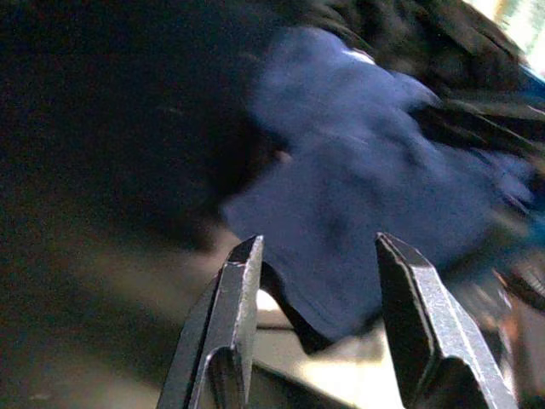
Seen from the camera, pixel [215, 285] lies at a depth of 3.3 in.
The scene depth at pixel [240, 386] is 3.0 in.
The distance between the camera and pixel [406, 296] comes out to 3.2 in.
Pixel [234, 341] appears at a camera distance of 2.7 in.
Taking pixel [410, 365] as the reference, pixel [367, 183] is farther away by 5.1 in.
